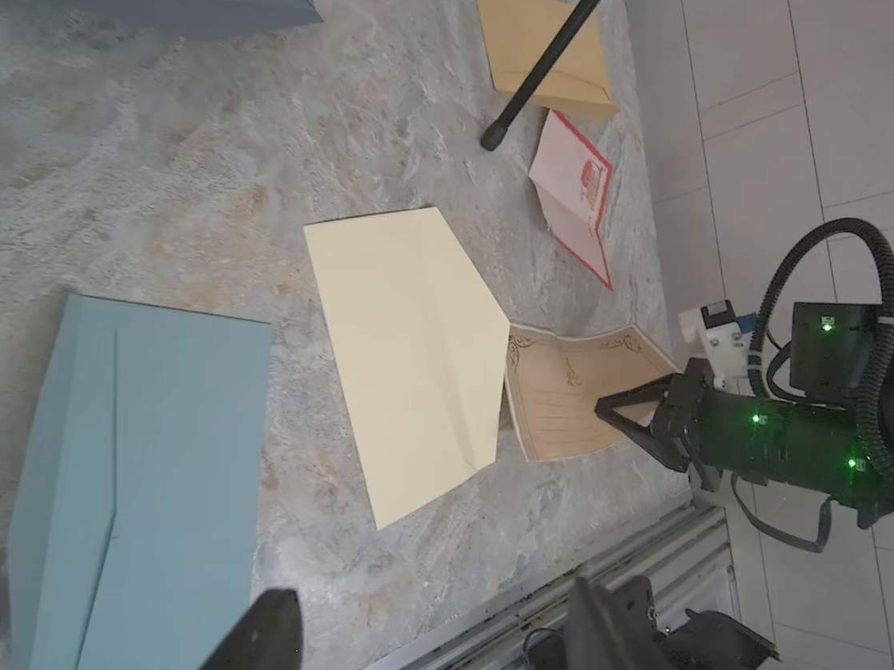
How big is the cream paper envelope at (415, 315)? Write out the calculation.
Real span ≈ 21.9 cm
Edge pixels: (391, 213), (457, 485)
Span in pixels = √((457 - 391)² + (485 - 213)²) = 280 px
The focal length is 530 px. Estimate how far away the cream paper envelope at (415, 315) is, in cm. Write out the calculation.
Depth = focal length · real span / span in pixels = 530 · 21.9 / 280 = 41.5 cm
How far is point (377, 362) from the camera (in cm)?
41.3
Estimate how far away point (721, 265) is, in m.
0.719
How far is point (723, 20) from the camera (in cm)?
69.9
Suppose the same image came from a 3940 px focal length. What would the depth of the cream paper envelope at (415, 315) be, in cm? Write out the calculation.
Depth = focal length · real span / span in pixels = 3940 · 21.9 / 280 = 308.2 cm
